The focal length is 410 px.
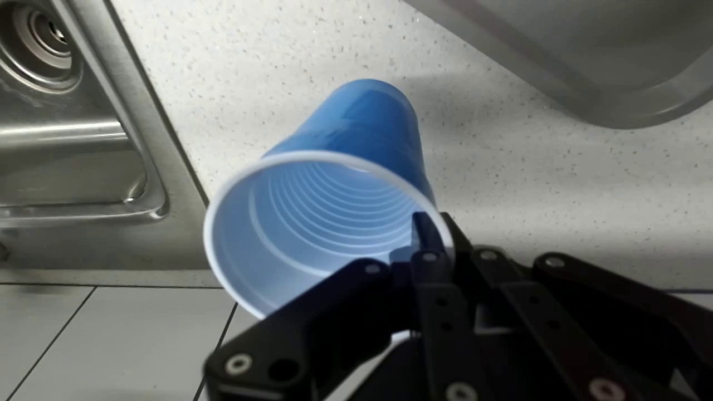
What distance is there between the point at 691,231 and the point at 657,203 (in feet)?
0.16

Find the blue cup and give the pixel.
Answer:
[361, 126]

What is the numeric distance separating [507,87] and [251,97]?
0.19 m

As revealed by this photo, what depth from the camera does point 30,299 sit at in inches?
20.47

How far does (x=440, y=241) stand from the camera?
0.14 metres

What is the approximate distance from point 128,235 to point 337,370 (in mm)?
421

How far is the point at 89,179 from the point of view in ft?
1.36

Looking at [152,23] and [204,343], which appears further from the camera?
[204,343]

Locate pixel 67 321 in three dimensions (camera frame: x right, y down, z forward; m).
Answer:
(-0.348, 0.149, 0.484)

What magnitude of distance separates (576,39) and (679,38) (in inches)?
2.38

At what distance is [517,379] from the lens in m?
0.08

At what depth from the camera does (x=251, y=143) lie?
34.9 cm

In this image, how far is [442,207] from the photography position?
36.7cm

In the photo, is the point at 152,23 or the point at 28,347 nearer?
the point at 152,23

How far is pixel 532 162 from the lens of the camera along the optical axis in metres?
0.33

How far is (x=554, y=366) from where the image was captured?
7.6cm

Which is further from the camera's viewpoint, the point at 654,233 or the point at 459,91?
the point at 654,233

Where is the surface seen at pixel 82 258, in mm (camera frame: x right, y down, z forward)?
(-333, 75, 487)
